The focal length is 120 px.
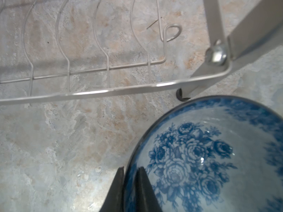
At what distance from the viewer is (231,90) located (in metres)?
0.14

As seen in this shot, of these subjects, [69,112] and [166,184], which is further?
[69,112]

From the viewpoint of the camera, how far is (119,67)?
14.7cm

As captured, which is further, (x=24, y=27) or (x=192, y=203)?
(x=24, y=27)

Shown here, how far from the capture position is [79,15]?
0.513ft

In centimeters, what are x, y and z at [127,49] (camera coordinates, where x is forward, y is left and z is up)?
(15.0, 1.9, 6.7)

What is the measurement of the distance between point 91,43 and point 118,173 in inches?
5.86

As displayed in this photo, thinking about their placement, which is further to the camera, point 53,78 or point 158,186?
point 53,78

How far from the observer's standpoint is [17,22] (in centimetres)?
15.6

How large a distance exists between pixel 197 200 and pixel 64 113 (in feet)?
0.54

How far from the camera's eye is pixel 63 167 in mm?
134

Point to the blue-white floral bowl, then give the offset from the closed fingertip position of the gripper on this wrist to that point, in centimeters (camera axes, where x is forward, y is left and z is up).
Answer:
(209, 155), offset (1.8, -6.9, 0.9)

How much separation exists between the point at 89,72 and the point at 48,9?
112 millimetres

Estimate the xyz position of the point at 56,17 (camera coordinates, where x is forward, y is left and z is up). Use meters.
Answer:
(0.157, 0.121, 0.117)

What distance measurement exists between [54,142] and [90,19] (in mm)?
158

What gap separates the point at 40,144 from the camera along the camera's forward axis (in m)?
0.14

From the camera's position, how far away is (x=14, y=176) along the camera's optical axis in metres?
0.13

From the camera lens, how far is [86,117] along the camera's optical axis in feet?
0.46
